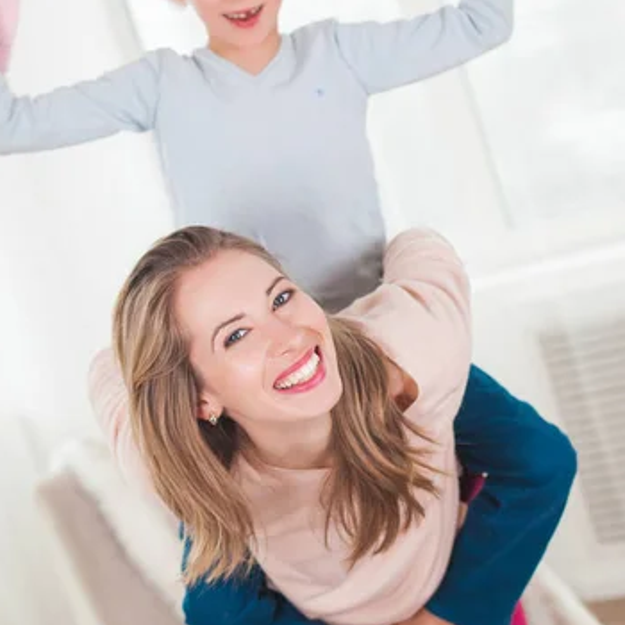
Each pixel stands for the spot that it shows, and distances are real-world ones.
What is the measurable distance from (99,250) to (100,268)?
0.13 ft

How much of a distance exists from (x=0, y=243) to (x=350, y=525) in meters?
2.01

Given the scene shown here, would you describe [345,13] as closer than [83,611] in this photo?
No

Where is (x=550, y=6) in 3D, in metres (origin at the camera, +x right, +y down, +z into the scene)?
(0.49, -0.63, 3.13)

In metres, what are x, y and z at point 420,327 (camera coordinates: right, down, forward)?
(0.11, 0.01, 1.49)

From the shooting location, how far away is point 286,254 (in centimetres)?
164

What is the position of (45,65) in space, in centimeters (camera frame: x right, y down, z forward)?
(-59, -55, 334)

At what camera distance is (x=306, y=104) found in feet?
5.34

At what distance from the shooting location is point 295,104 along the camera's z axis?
1.63 meters

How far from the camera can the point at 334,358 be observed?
1.44m

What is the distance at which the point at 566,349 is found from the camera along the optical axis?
3.22m

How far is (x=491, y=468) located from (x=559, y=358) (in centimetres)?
166

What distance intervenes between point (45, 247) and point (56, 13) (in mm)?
519

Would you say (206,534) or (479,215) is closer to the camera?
(206,534)

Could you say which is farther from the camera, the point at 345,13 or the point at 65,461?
the point at 345,13

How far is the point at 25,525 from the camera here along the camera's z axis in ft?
10.7

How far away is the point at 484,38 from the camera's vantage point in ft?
5.42

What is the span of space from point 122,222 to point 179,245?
76.3 inches

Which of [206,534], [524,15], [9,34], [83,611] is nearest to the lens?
[206,534]

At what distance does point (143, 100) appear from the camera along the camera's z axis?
165 cm

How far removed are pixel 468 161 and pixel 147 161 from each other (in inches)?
27.8

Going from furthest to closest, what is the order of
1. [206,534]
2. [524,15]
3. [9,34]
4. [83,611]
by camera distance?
[524,15] → [83,611] → [9,34] → [206,534]

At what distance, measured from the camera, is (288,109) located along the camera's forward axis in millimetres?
1624
